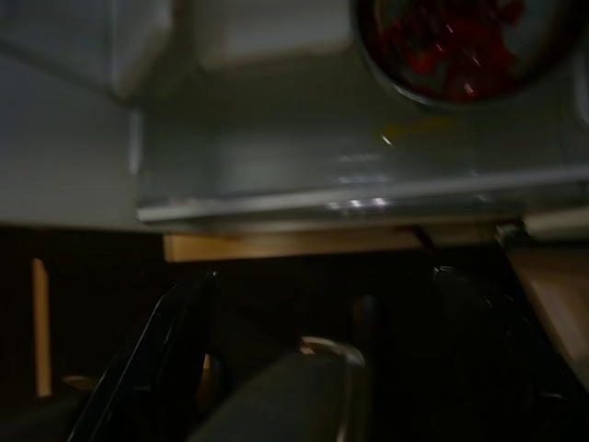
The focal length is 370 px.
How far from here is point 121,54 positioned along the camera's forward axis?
36.7 cm

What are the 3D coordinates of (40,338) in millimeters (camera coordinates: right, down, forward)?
(-560, 268, 816)

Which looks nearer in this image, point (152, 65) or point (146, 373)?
point (146, 373)

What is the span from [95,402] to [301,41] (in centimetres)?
34.2

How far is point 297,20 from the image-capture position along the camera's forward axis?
13.77 inches

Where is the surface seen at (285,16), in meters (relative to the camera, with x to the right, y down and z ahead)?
(-0.009, -0.192, 0.356)

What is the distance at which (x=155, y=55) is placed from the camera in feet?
1.18

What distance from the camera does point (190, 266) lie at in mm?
793

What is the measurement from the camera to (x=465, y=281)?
9.2cm

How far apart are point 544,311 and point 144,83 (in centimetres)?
59.4

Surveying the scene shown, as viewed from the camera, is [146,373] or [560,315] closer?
[146,373]

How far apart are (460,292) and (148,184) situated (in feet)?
1.33

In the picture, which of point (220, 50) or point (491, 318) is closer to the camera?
point (491, 318)

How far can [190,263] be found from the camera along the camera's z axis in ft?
2.61

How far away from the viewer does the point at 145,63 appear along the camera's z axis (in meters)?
0.36

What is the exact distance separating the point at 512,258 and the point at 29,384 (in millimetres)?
988

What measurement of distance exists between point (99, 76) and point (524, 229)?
595mm

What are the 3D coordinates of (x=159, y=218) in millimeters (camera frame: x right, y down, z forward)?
(-146, 2, 401)

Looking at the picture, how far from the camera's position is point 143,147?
1.409 ft

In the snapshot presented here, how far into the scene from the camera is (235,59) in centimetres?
37.1

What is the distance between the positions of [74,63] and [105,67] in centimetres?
3.4
